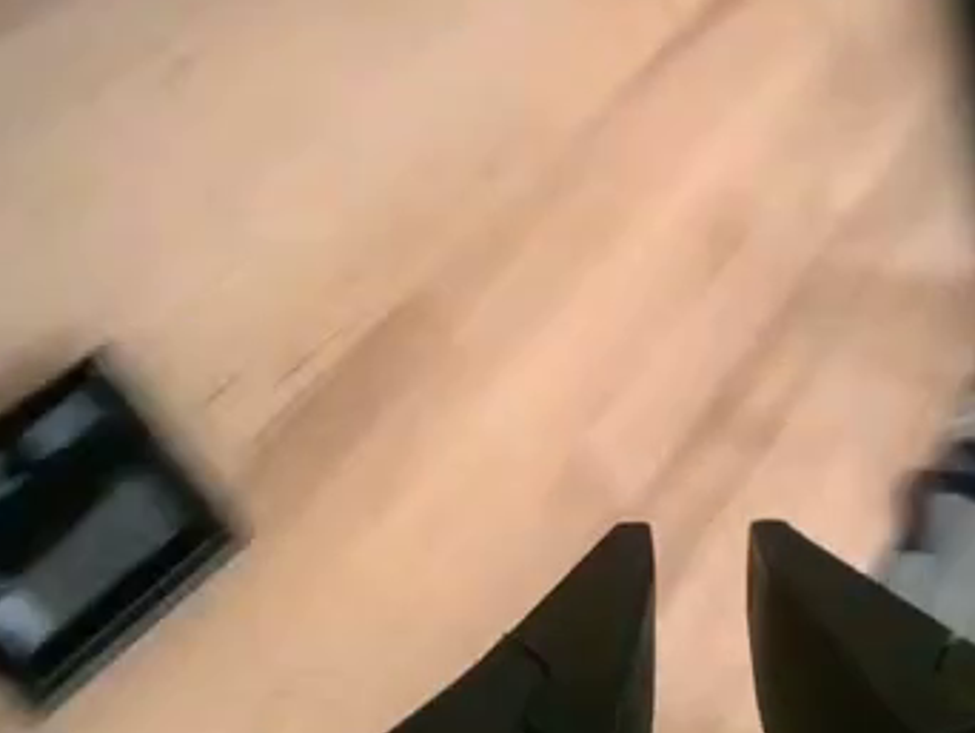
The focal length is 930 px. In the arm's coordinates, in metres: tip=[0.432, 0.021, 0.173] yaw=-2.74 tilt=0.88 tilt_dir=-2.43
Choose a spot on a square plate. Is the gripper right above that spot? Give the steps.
Square plate: at (41, 523)
Where the gripper would land: (142, 445)
Gap right in the image ≈ -0.023 m
Gap up in the image ≈ -0.015 m
Image right, in the arm's axes = (cos(yaw), sin(yaw)) = (cos(-2.74), sin(-2.74)) = (-0.920, -0.391)
Image up, in the arm's axes = (-sin(yaw), cos(yaw)) = (0.391, -0.920)
Move = gap right · image right + gap up · image up = -0.023 · (-0.920, -0.391) + (-0.015) · (0.391, -0.920) = (0.015, 0.023) m
Goal = tip + move = (0.432, 0.021) + (0.015, 0.023) = (0.447, 0.044) m
Length of the move = √(0.015² + 0.023²) = 0.027 m
Lined up (within 0.02 m)? 0.027 ≥ 0.02, so no
